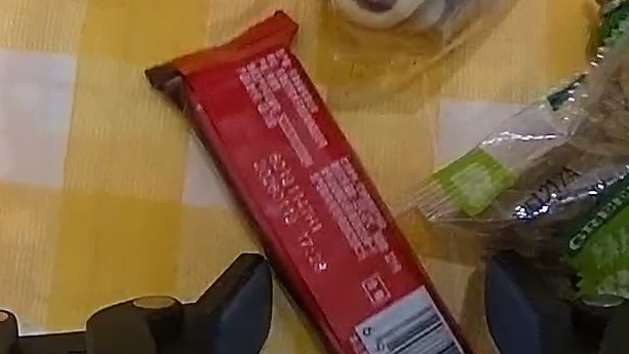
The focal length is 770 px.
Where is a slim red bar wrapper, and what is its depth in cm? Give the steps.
Pixel: (247, 93)
Endpoints: (294, 298), (402, 236)
Apparent size = √((402 - 294)² + (298 - 236)²) = 125 px
True size ≈ 2.6 cm
Depth = focal length × true size / apparent size = 770 × 2.6 / 125 = 16.0 cm
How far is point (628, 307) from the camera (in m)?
0.10
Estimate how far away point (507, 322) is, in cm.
12.6
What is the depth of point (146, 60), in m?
0.17
